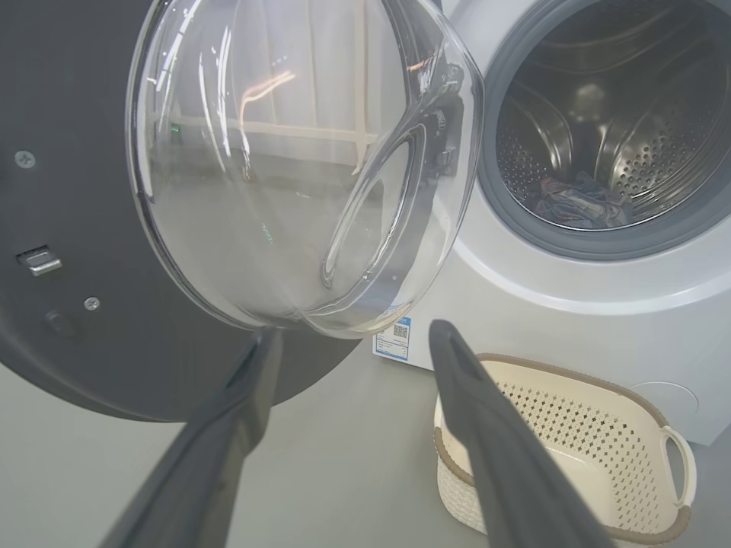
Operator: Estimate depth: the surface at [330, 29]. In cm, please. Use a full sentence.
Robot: The surface at [330, 29] has a depth from the camera of 21.1 centimeters.
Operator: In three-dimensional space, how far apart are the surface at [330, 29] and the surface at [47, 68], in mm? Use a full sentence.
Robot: Measured point to point, the surface at [330, 29] and the surface at [47, 68] are 143 millimeters apart.
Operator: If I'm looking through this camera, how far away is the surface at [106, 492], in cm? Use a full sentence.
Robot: The distance between the lens and the surface at [106, 492] is 48.0 centimeters.
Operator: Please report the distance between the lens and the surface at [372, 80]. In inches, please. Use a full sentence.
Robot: Along the camera's viewing axis, the surface at [372, 80] is 9.6 inches out.
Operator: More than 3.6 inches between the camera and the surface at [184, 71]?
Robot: Yes
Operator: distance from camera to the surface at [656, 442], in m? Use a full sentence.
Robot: The estimated depth of the surface at [656, 442] from the camera is 0.453 meters.
